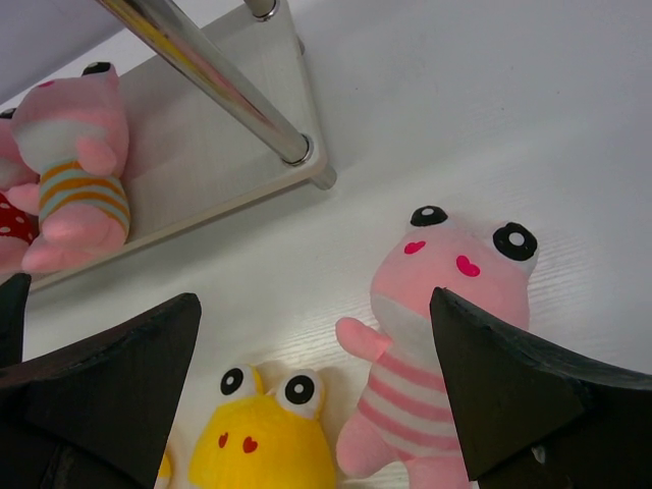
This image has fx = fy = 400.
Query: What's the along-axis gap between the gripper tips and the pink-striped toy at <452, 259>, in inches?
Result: ~3.1 inches.
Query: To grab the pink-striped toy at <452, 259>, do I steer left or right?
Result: Right.
